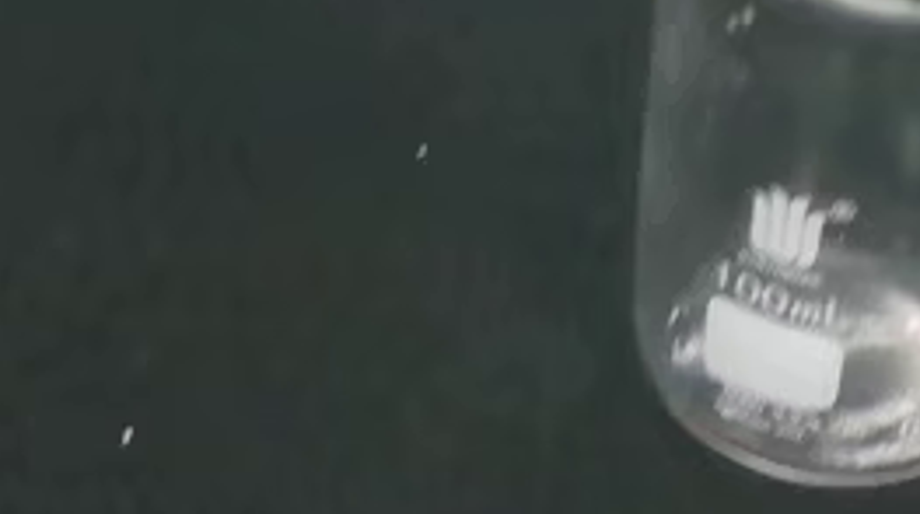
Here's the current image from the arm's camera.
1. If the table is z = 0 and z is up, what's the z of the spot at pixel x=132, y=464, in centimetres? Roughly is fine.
about 0 cm
